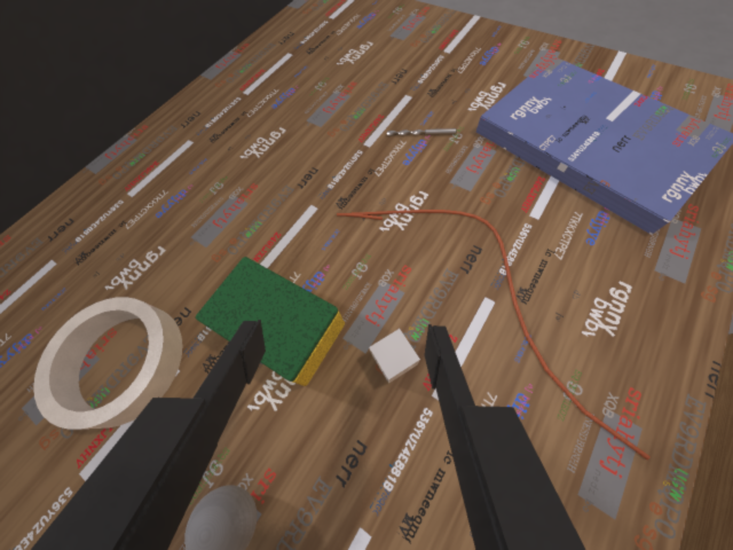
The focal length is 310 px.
In the comparison between the ball at x=222, y=520 and the book at x=606, y=141, the closer to the camera is the ball.
The Euclidean distance from the book at x=606, y=141 to the ball at x=222, y=520 measures 42 cm.
The range from the camera to the block at x=394, y=355 is 22 cm.
Comparing the spot at pixel x=690, y=109 and the sponge at x=282, y=315, the more distant object is the spot at pixel x=690, y=109.
From the lens, the spot at pixel x=52, y=397 is about 22 cm away.
Comparing how far the spot at pixel x=142, y=70 and the spot at pixel x=205, y=487 are from the camera, the nearer is the spot at pixel x=205, y=487.
